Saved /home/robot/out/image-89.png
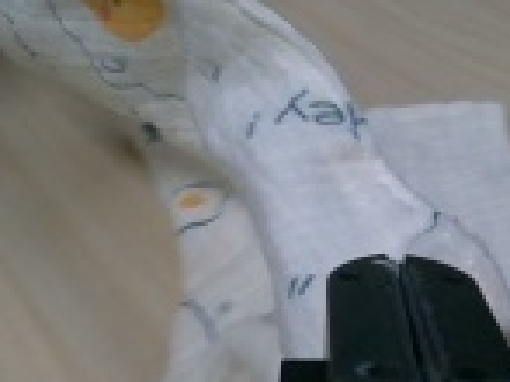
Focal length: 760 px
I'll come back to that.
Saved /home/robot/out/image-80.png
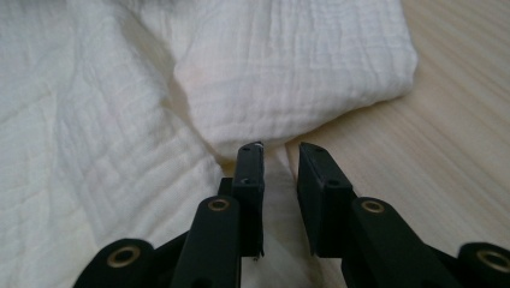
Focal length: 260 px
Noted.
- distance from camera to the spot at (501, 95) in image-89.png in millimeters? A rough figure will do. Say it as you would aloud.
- Three hundred sixty-four millimetres.
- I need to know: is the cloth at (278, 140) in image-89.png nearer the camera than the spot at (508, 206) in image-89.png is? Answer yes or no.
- Yes.
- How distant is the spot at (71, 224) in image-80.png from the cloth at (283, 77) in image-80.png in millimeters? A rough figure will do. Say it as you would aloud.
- One hundred fourteen millimetres.
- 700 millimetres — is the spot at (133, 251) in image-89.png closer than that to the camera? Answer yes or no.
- Yes.
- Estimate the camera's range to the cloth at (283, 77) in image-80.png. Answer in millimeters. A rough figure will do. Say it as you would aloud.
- Ninety-eight millimetres.
